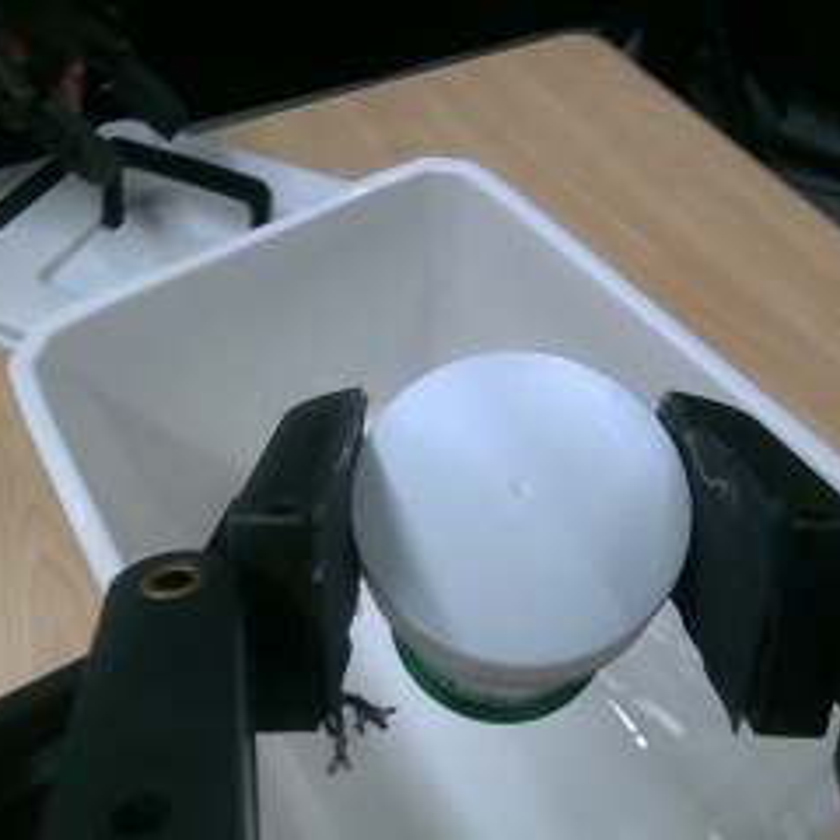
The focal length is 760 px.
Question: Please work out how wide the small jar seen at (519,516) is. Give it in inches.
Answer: 1.6 inches, roughly.

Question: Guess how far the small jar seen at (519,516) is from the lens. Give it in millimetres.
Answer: 88 millimetres from the camera.

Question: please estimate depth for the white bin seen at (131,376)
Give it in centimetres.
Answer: Depth: 27.1 centimetres.

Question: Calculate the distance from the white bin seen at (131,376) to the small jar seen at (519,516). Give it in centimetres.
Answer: About 22.0 centimetres, straight-line.

